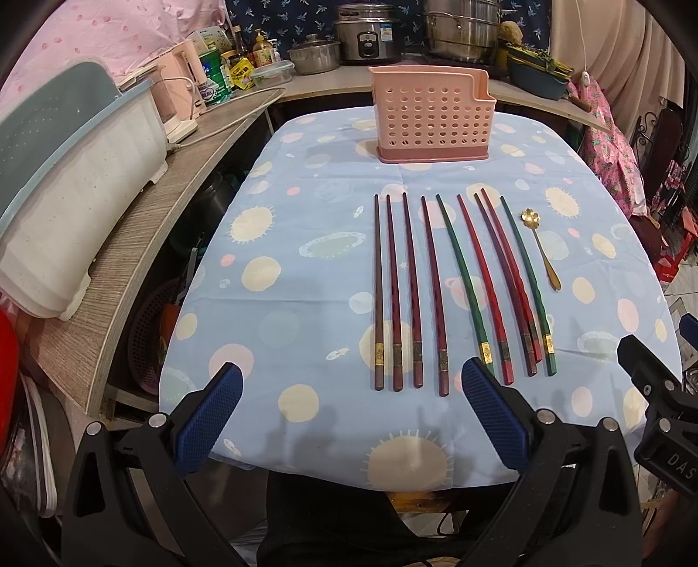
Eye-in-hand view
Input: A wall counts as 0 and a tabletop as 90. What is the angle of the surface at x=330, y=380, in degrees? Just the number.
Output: 90
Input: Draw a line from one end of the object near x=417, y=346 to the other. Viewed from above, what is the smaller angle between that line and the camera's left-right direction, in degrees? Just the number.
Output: 86
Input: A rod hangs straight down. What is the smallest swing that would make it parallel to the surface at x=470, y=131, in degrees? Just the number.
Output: 1
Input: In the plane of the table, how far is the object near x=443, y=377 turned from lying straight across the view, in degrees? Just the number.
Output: 86
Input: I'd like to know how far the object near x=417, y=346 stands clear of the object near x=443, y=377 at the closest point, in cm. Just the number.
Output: 1.3
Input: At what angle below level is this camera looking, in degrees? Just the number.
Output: 56
